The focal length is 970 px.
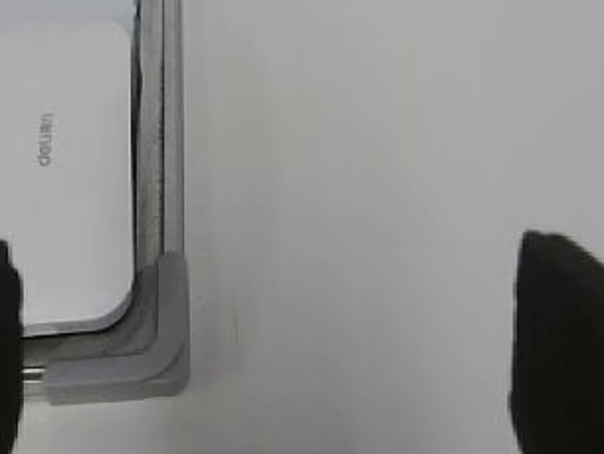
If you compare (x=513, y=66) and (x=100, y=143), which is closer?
(x=100, y=143)

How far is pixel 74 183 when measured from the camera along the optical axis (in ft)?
1.153

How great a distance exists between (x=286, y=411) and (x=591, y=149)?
16.9 cm

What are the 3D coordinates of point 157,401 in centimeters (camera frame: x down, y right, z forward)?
(5.8, -4.9, 33.9)

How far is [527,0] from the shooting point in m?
0.445

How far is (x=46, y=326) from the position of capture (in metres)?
0.322

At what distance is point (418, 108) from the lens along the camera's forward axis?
0.409 m

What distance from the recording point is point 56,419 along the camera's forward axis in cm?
33.4

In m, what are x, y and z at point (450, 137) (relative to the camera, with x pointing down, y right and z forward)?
(-0.037, 0.062, 0.403)

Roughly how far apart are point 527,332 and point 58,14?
33.8 cm

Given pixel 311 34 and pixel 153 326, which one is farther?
pixel 311 34

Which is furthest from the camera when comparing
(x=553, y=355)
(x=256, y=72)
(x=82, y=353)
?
(x=256, y=72)

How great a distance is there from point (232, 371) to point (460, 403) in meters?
0.079

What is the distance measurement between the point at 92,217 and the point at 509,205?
16.2 cm

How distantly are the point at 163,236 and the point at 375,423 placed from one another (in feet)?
0.327

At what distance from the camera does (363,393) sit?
346 millimetres

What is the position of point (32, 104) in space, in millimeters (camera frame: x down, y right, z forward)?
(-48, -105, 373)

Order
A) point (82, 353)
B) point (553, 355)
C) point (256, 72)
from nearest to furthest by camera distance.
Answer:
point (553, 355)
point (82, 353)
point (256, 72)

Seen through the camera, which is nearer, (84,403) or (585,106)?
(84,403)

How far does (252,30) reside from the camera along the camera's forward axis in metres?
0.424

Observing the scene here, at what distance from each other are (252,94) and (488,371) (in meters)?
0.146

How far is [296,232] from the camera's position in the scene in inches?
14.77

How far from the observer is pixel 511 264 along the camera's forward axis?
37.5 centimetres
